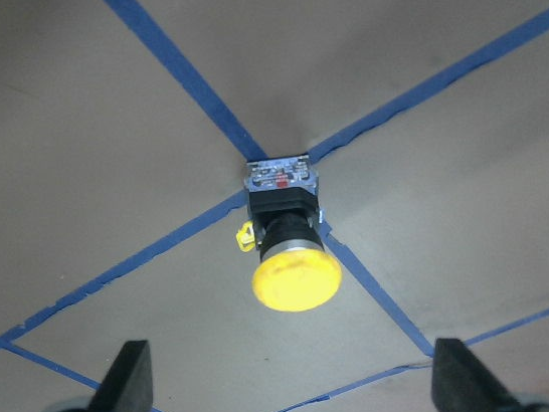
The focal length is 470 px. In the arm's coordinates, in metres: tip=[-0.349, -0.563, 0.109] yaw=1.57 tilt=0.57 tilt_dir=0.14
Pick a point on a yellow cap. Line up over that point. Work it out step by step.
Yellow cap: at (296, 280)
Where the gripper would land: (274, 237)
Offset right in the picture ≈ 0.008 m
Offset up in the picture ≈ -0.013 m
Picture right, in the arm's axes = (cos(yaw), sin(yaw)) = (cos(1.57), sin(1.57)) = (0.001, 1.000)
Picture up, in the arm's axes = (-sin(yaw), cos(yaw)) = (-1.000, 0.001)
Move = offset right × picture right + offset up × picture up = 0.008 × (0.001, 1.000) + (-0.013) × (-1.000, 0.001) = (0.013, 0.008) m
Goal = tip + move = (-0.349, -0.563) + (0.013, 0.008) = (-0.336, -0.555) m
Distance to move = √(0.013² + 0.008²) = 0.015 m
Lined up to begin with (within 0.02 m)? 0.015 < 0.02, so yes
